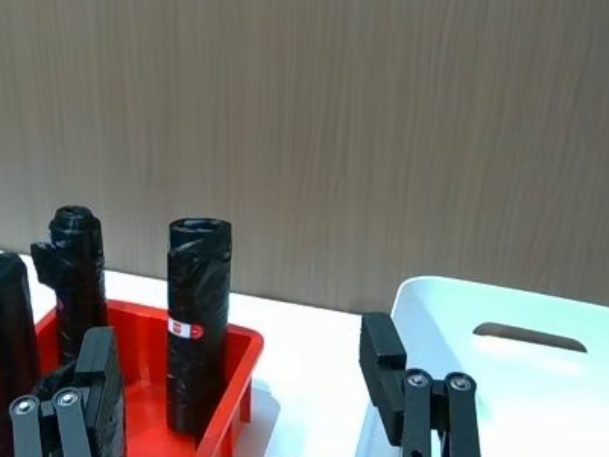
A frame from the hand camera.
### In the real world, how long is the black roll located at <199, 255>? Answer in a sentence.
The span of the black roll located at <199, 255> along its longest direction is 6.4 inches.

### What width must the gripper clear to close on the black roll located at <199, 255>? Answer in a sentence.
From the image, the width of the black roll located at <199, 255> is estimated at 1.6 inches.

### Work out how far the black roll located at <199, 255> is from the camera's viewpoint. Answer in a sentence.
The distance from the camera to the black roll located at <199, 255> is 16.3 inches.

